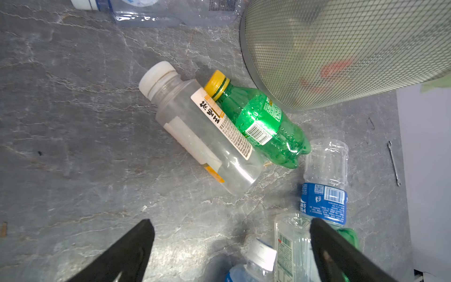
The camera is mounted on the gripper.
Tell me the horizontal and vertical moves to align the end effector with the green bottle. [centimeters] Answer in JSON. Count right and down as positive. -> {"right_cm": 4.4, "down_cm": -2.0}
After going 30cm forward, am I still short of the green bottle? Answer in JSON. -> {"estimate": false}
